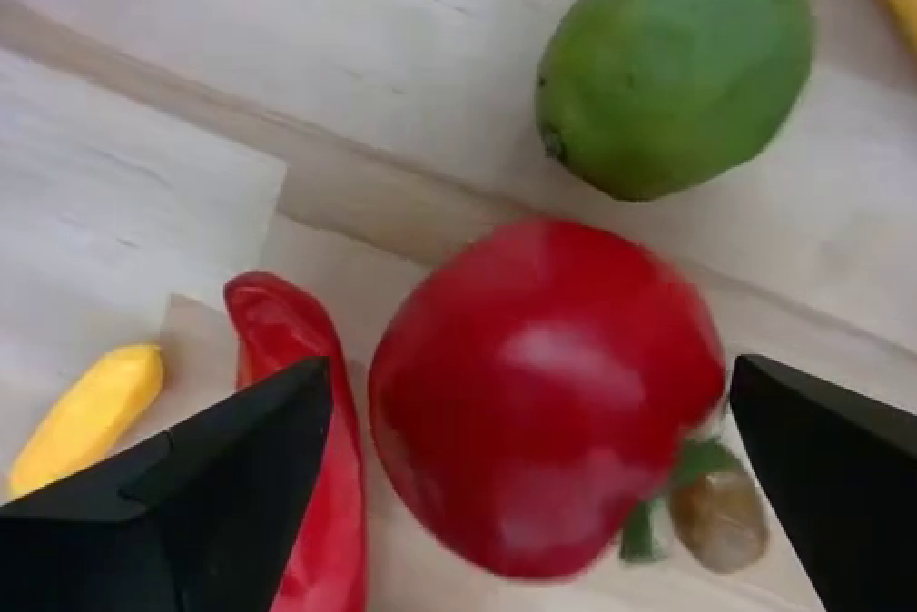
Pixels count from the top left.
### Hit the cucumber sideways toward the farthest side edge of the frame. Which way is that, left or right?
left

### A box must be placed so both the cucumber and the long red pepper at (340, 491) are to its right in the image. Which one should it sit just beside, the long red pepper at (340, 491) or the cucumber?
the long red pepper

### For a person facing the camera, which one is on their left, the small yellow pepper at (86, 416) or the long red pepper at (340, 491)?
the long red pepper

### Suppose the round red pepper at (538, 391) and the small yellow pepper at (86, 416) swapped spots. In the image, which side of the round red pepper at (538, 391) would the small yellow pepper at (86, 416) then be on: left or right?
right

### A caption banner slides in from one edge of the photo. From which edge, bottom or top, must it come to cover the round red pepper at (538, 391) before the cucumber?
bottom

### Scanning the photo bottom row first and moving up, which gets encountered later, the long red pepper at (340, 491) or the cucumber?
the cucumber

